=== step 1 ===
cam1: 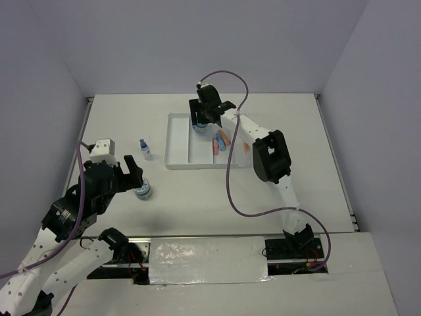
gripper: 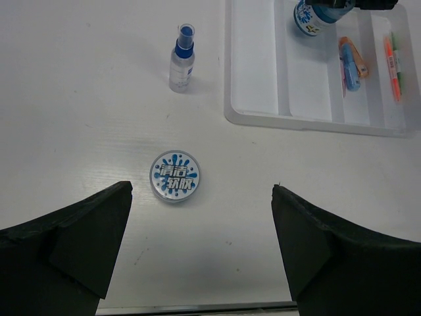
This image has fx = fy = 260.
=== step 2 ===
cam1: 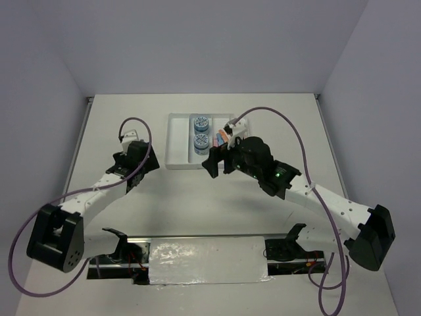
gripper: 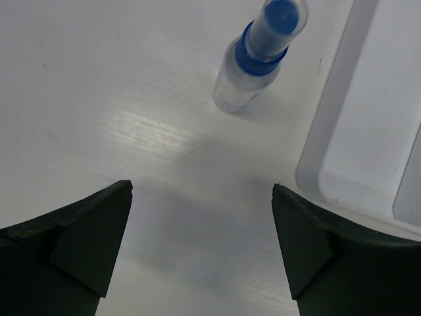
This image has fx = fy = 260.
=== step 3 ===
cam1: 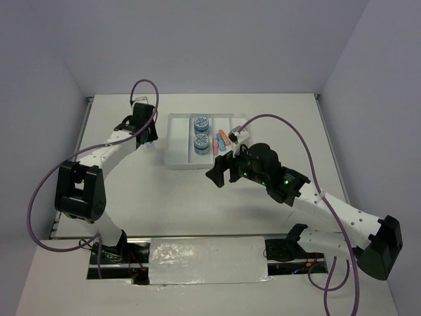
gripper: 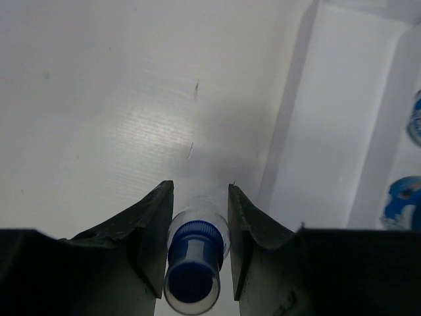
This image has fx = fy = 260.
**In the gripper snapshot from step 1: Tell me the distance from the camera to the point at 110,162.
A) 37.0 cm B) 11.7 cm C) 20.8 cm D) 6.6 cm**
A

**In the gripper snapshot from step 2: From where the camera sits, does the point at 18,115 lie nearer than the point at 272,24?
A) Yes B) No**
B

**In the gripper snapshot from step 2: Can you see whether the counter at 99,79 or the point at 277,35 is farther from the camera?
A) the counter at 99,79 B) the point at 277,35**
A

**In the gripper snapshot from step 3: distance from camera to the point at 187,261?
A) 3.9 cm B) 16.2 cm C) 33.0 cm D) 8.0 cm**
D

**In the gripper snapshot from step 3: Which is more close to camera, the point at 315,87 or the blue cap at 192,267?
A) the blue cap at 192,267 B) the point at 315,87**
A

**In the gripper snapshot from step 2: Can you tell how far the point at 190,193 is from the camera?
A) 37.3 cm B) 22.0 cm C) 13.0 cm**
B

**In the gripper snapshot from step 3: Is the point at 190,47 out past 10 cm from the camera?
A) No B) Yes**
B

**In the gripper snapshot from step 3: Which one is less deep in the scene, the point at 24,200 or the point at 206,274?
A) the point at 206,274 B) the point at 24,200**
A

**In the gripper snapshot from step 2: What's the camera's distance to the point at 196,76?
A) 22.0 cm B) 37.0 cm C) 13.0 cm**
A

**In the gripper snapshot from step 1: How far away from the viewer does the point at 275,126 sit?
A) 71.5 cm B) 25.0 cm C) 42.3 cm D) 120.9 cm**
C

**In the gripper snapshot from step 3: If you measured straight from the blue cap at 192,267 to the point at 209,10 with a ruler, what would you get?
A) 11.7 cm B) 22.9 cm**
B

